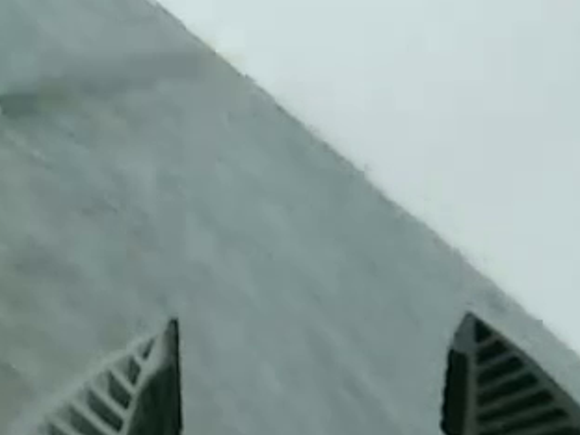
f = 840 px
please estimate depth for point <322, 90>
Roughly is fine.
It's roughly 44 cm from the lens.

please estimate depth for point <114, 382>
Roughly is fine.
It's roughly 11 cm from the lens.

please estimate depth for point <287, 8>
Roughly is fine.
It's roughly 42 cm from the lens.

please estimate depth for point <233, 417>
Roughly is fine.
It's roughly 25 cm from the lens.

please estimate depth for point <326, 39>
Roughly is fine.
It's roughly 43 cm from the lens.

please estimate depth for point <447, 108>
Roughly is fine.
It's roughly 44 cm from the lens.

